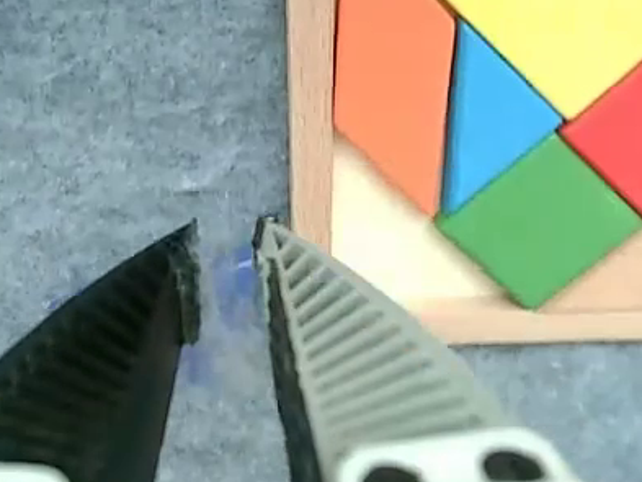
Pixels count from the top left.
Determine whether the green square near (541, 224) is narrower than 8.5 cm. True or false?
true
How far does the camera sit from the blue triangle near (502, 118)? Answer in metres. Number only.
0.165
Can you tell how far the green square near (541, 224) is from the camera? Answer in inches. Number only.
6.9
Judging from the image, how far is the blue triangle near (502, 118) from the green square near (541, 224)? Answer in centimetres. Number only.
2.9
